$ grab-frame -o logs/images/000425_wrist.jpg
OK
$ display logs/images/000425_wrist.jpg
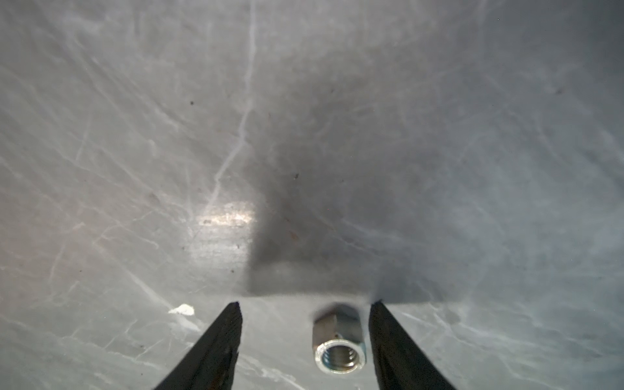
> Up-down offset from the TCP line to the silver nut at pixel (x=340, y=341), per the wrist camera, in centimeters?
down 1.1 cm
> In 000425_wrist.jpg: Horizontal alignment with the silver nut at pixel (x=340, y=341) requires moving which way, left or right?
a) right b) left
a)
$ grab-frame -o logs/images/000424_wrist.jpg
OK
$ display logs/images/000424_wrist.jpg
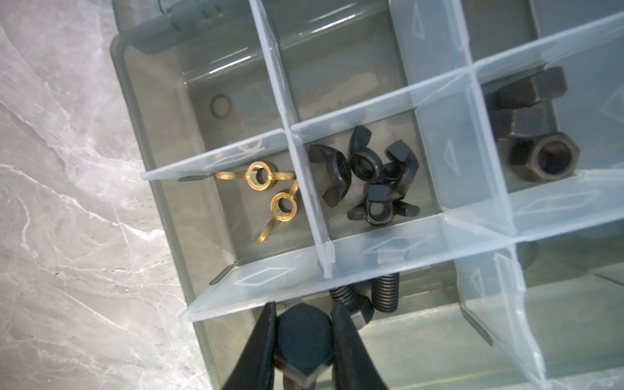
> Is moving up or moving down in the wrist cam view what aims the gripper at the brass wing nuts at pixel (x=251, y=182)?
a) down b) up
b)
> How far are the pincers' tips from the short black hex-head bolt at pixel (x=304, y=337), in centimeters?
1.9 cm
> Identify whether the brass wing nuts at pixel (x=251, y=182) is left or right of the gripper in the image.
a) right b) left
b)
